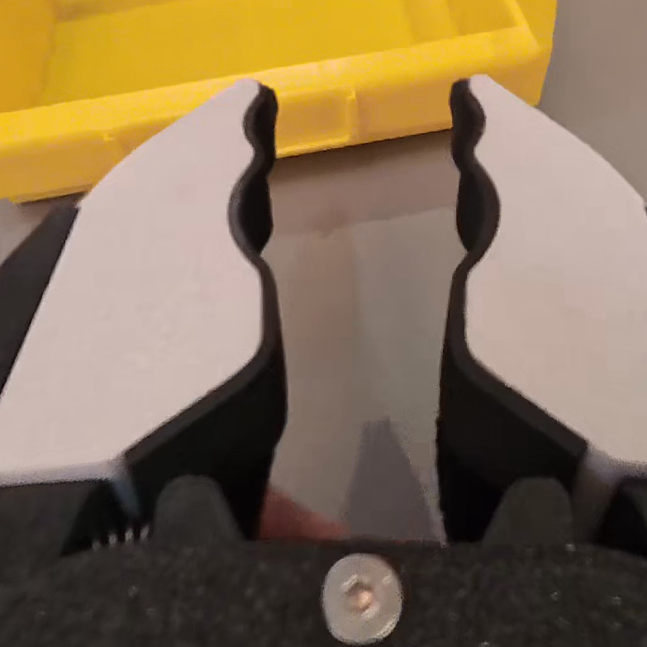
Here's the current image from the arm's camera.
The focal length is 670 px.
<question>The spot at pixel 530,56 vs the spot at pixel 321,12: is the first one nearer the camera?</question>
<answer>yes</answer>
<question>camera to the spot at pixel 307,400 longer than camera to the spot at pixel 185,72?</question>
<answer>no</answer>
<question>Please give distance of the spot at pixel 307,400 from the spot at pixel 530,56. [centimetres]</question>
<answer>around 12.3 cm</answer>
